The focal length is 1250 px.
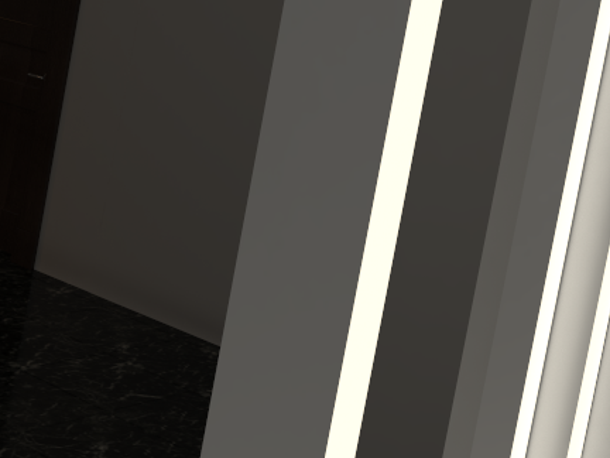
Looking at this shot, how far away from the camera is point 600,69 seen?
73.6 inches

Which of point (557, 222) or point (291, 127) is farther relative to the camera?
point (557, 222)

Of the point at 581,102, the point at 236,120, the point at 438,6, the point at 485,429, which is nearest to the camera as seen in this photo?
the point at 438,6

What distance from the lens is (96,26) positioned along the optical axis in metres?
5.88

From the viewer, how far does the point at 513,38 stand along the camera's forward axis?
3.53 m

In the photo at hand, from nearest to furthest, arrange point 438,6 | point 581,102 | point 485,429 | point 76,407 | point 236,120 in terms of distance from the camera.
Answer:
point 438,6
point 581,102
point 485,429
point 76,407
point 236,120

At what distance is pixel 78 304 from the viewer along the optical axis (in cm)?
575

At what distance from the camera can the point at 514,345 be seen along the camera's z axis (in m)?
1.92

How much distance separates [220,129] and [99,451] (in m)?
1.75

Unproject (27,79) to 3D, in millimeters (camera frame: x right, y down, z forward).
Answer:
(-1410, -754, 6296)

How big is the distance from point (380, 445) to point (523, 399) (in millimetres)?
1986

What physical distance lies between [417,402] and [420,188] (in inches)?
24.7

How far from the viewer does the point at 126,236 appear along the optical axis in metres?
5.82

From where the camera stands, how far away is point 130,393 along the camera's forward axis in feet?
15.6

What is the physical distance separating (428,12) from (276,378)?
1.36 ft

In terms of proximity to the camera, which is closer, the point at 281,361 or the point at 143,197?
the point at 281,361

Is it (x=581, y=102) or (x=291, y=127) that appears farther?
(x=581, y=102)

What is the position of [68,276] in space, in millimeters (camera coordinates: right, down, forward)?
(-1131, 221, 6055)

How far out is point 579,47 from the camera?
1.83 metres

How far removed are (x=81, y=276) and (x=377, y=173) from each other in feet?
16.0

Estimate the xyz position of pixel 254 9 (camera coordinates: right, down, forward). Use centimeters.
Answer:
(-22, -95, 534)

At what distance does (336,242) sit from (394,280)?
2.53m

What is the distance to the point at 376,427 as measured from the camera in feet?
12.7
